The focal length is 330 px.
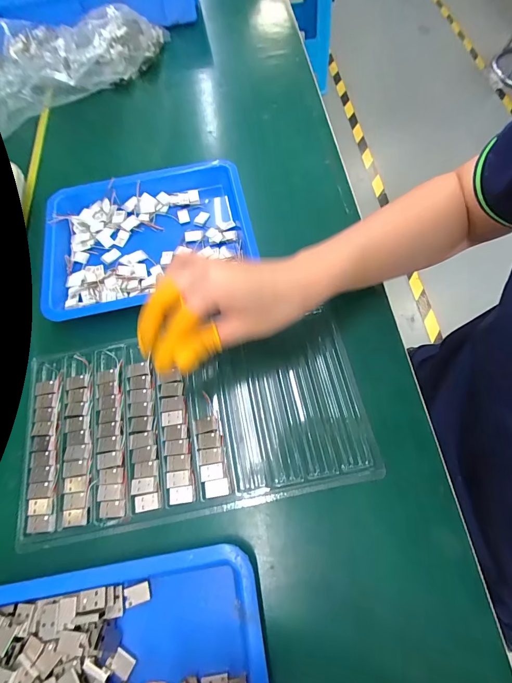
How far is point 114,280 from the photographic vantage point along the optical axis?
33.5cm

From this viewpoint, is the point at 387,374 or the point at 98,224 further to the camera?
the point at 98,224

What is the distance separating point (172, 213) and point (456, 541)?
41.1cm

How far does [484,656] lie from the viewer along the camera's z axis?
0.217m

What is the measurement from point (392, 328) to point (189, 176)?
28.4cm

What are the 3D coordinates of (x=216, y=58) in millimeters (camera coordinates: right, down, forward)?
(-64, -453, 525)

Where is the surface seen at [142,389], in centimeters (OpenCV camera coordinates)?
(-10.3, 4.3, 29.6)

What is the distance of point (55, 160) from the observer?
73.0 centimetres

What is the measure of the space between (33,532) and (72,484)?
0.135 ft

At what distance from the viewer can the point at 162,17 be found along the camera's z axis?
1.827ft

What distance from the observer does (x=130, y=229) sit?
0.369 m

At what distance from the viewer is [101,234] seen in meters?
0.373

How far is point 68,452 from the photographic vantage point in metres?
0.275

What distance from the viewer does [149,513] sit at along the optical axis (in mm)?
258

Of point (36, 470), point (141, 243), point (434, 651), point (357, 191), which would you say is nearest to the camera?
point (434, 651)

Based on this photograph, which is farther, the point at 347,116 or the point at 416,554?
the point at 347,116

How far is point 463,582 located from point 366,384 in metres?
0.157

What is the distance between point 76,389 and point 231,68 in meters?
0.541

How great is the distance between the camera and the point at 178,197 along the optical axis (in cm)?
38.6

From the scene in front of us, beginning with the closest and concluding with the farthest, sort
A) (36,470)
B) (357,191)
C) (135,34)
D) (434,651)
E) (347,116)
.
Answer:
(434,651) → (36,470) → (135,34) → (357,191) → (347,116)

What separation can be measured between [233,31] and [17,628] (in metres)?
0.780

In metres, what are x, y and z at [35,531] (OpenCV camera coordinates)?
(-0.171, 0.148, 0.254)

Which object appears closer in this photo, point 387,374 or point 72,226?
point 387,374
